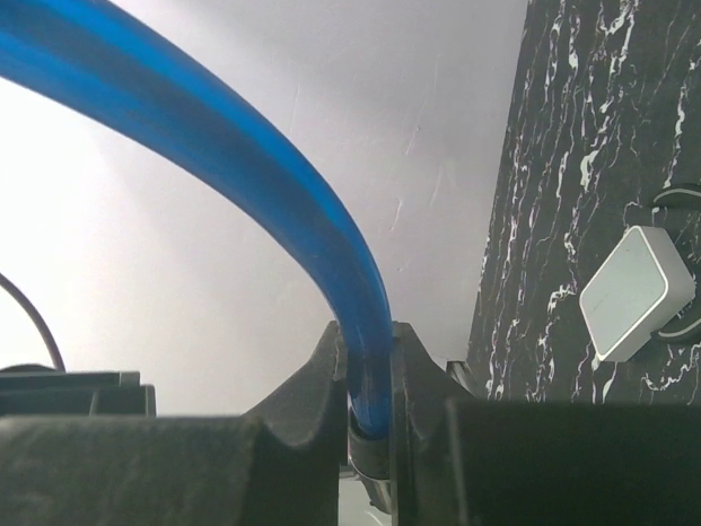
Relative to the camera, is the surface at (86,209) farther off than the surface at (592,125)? Yes
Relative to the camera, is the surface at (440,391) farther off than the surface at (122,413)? No
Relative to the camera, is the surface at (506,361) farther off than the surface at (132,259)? No
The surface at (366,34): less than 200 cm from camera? Yes
